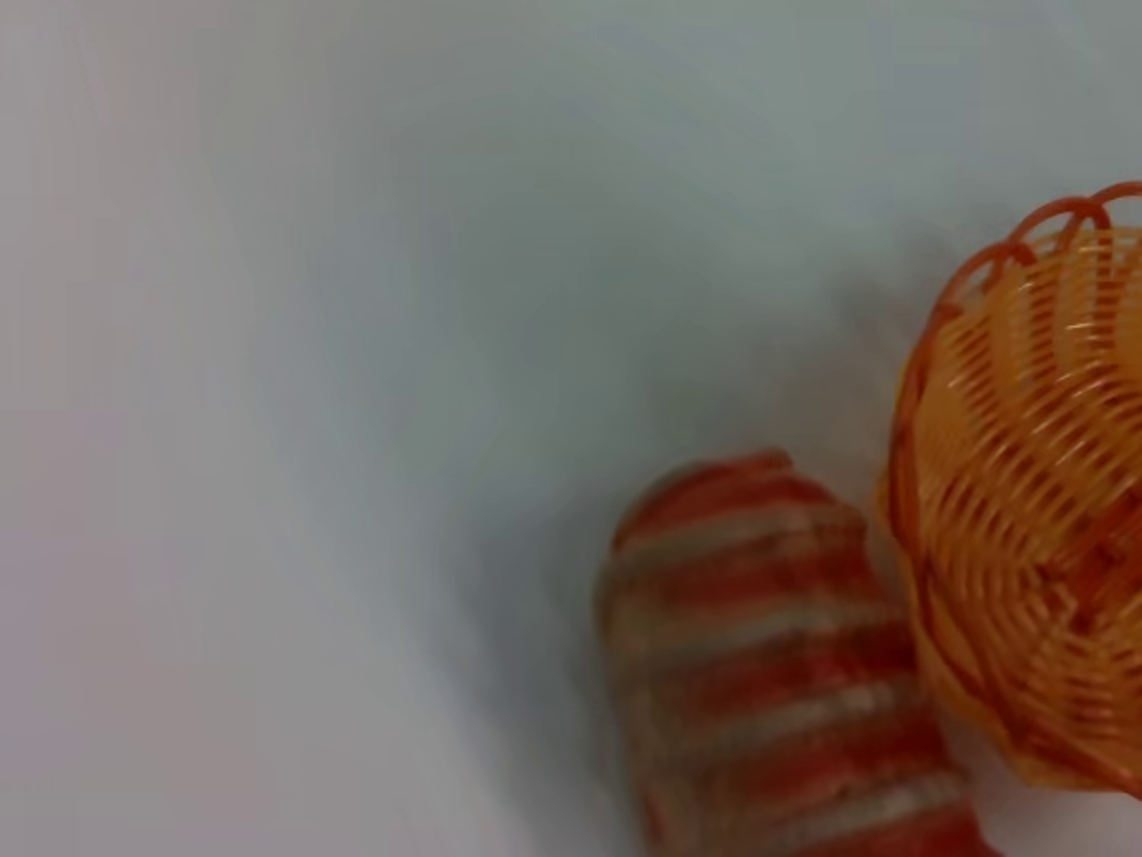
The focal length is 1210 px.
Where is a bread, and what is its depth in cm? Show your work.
Location: (779, 666)
Opposite edges: (615, 713), (913, 645)
Span in the image = sqrt((913 - 615)^2 + (713 - 645)^2) = 306 px
Physical span: about 5.8 cm
Depth = focal length * physical span / span in the image = 1210 * 5.8 / 306 = 22.9 cm
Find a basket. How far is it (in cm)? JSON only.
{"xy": [1111, 498], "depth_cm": 27.4}
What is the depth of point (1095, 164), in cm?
36.2
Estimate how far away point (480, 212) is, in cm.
28.4
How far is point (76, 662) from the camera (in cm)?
21.4
